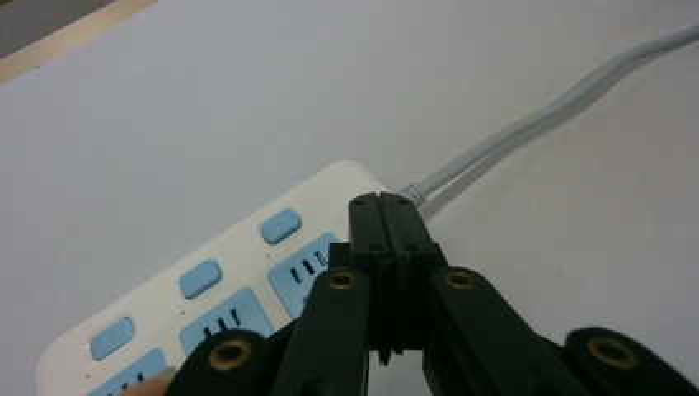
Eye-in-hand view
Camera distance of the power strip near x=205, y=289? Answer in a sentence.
The power strip near x=205, y=289 sits about 15.7 centimetres away.
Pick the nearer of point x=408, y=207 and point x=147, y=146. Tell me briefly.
Should be point x=408, y=207.
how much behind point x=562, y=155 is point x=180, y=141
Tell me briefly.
Just about 4.5 centimetres.
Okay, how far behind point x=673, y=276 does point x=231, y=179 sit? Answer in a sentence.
I'd say 6.3 centimetres.
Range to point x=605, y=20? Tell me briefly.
Roughly 25.9 centimetres.
